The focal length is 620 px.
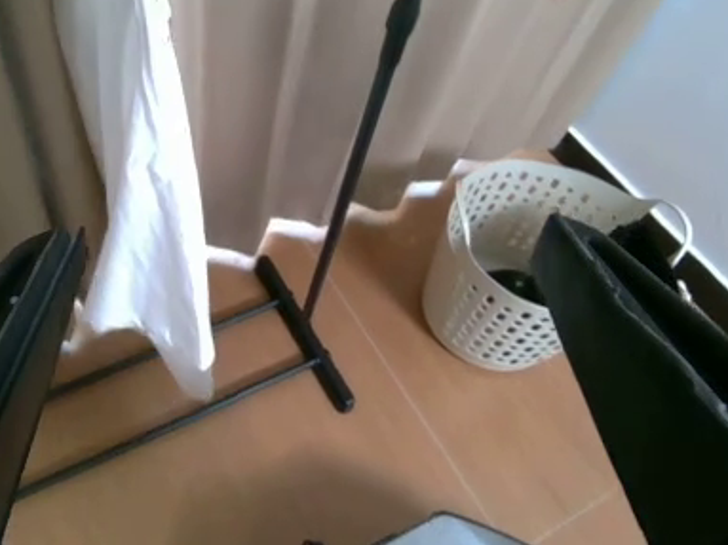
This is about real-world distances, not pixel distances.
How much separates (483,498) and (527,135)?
3.181 ft

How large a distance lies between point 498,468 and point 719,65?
1006 mm

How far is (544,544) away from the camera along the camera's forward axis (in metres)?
1.281

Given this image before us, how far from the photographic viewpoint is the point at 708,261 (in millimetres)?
1661

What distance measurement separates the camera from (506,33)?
1319mm

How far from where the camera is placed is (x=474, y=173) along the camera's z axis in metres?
1.335

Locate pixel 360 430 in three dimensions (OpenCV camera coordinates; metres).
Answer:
(-0.013, 0.330, 1.320)

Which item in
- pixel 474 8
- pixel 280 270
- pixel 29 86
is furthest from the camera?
pixel 280 270

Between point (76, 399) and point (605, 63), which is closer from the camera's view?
point (76, 399)

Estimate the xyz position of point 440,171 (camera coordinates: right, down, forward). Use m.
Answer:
(0.191, -0.267, 1.689)

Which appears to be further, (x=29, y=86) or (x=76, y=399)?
(x=76, y=399)

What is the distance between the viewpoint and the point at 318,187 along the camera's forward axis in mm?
1407

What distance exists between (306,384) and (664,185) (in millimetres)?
1049

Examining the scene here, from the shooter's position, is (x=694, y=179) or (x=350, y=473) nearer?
(x=350, y=473)

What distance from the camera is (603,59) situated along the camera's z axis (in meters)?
1.618

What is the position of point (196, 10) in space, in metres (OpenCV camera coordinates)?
(-0.227, -0.357, 0.814)

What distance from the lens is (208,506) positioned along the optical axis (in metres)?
1.138

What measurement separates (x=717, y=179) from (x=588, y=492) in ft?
2.593

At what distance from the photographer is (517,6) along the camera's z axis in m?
1.259

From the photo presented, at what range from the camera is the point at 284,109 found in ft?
3.610

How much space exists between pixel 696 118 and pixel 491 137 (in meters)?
0.452

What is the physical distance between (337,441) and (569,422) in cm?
52.5

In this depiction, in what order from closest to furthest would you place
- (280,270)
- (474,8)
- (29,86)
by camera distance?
(29,86), (474,8), (280,270)
